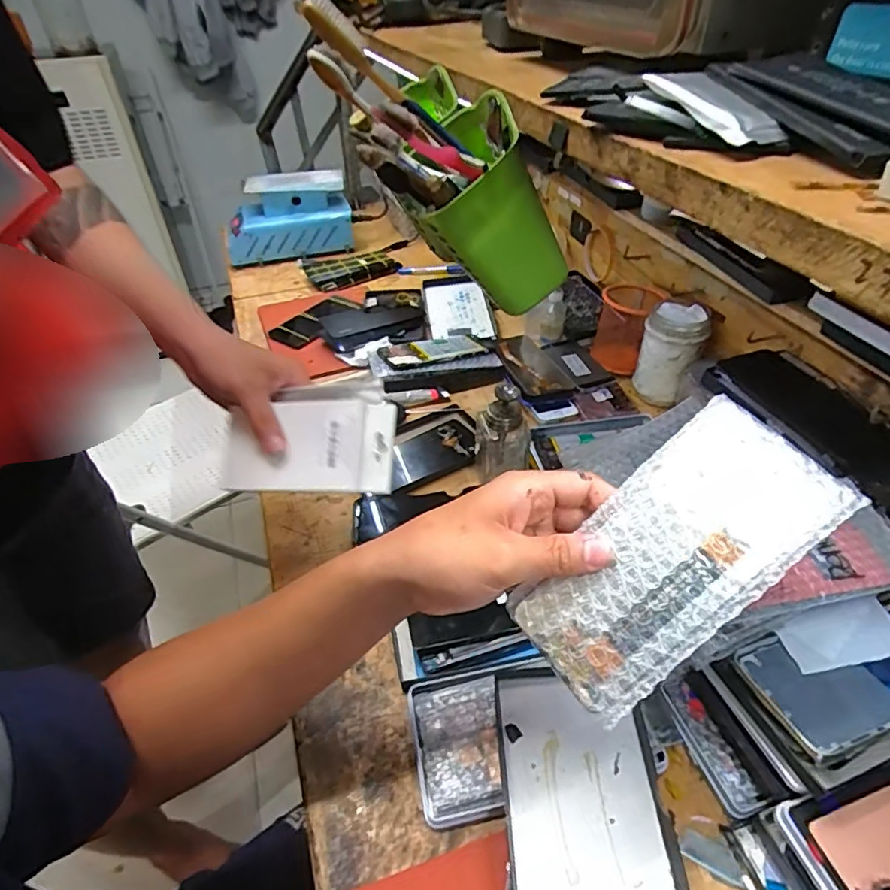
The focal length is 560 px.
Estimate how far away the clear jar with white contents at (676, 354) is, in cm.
73.0
